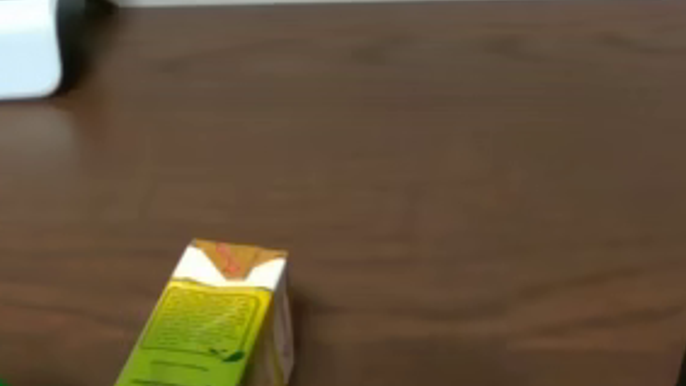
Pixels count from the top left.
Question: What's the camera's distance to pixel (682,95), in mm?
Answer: I'd estimate 481 millimetres.

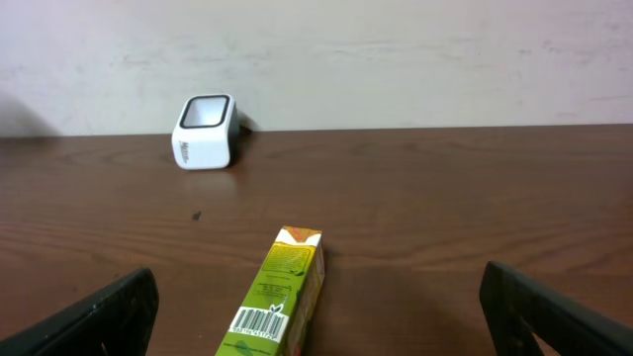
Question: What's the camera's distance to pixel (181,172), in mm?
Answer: I'd estimate 508 millimetres.

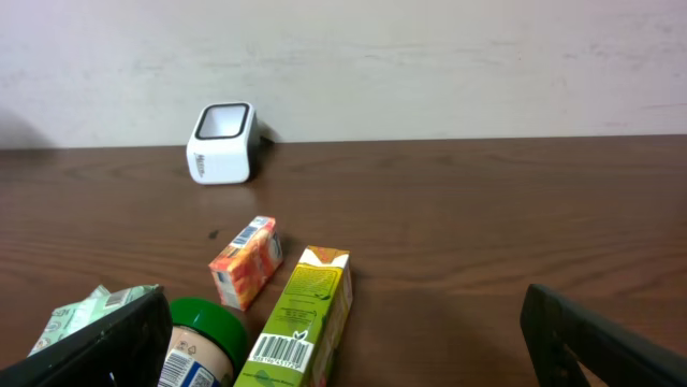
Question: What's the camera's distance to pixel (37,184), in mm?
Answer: I'd estimate 552 millimetres.

